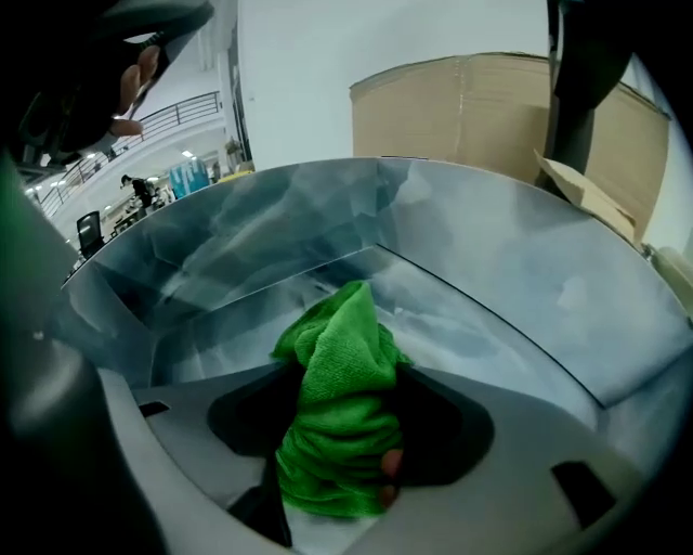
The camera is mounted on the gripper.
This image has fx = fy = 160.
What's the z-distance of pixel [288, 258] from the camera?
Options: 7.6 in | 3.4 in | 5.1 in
7.6 in
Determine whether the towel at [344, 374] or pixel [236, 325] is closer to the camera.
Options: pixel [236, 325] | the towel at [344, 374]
the towel at [344, 374]
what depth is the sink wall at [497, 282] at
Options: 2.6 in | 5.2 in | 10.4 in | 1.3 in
5.2 in
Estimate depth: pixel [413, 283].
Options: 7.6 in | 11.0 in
7.6 in
